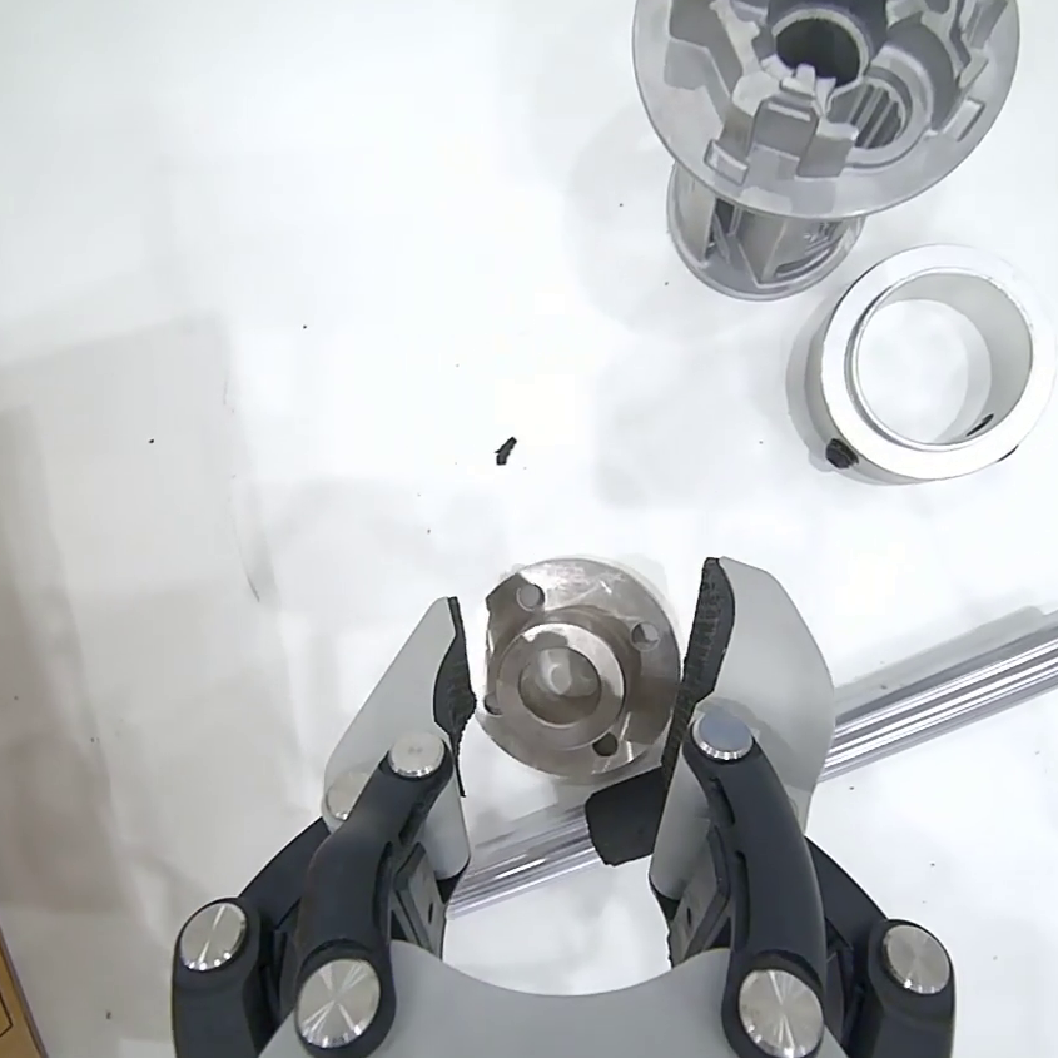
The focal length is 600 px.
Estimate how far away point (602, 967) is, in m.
0.17
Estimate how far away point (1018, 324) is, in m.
0.13
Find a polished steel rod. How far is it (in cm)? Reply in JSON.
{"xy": [1029, 654], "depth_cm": 13.4}
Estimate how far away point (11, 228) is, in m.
0.17
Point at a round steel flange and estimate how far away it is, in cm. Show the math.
Location: (584, 662)
Opposite edges: (575, 779), (587, 560)
Span in pixels = sqrt((587 - 575)**2 + (779 - 560)**2) = 219 px
Actual span ~ 5.7 cm
Distance from the camera = focal length * actual span / span in pixels = 600 * 5.7 / 219 = 15.6 cm
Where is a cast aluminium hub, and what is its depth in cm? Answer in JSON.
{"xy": [806, 103], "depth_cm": 8.0}
